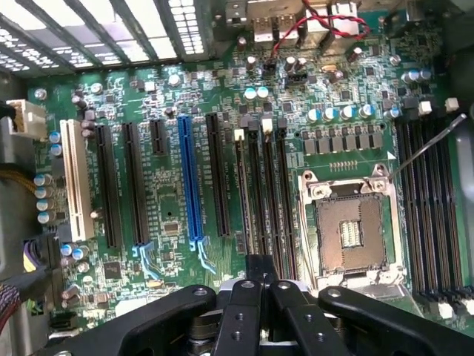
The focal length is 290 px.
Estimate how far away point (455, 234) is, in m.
0.221
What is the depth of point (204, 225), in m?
0.221
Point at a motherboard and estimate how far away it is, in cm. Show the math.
Position in the image: (180, 170)
Edge pixels: (38, 208), (456, 170)
Span in the image = √((456 - 38)² + (208 - 170)²) = 420 px
True span ≈ 31.7 cm
Depth = focal length × true span / span in the image = 290 × 31.7 / 420 = 21.9 cm
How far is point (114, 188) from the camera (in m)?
0.215
